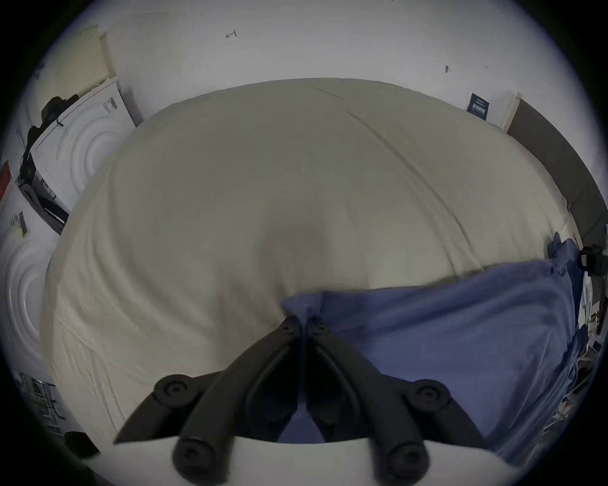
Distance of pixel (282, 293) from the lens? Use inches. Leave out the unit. 4.5
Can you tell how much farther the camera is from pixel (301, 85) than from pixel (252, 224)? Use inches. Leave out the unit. 10.8
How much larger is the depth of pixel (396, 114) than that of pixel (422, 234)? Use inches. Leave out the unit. 5.5
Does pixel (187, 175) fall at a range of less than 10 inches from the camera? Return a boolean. true
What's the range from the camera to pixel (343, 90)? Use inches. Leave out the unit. 14.6
